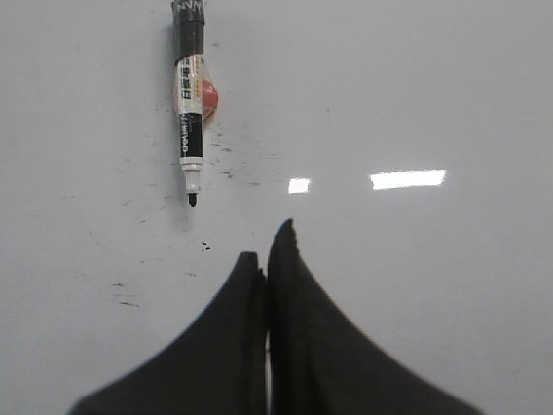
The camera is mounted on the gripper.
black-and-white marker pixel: (188, 91)
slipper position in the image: not in this picture
